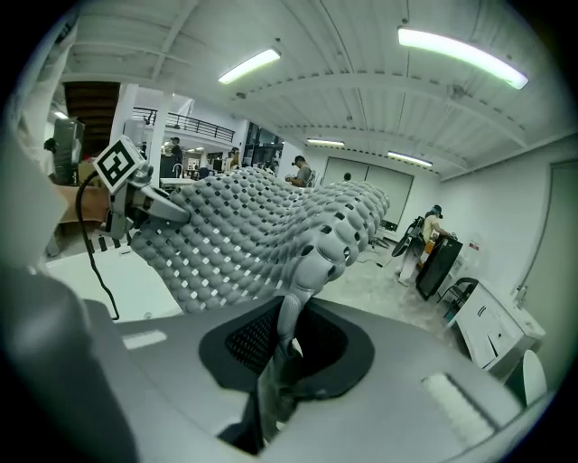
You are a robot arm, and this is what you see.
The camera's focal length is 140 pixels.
| nearer item, the point at (329, 114) vs the point at (377, 241) | The point at (329, 114). |
| depth of the point at (317, 118) | 2.83 m. |
| Euclidean the point at (329, 114)–the point at (414, 264) | 3.57 m. |
| larger camera distance the point at (386, 255) or the point at (409, 179) | The point at (409, 179). |
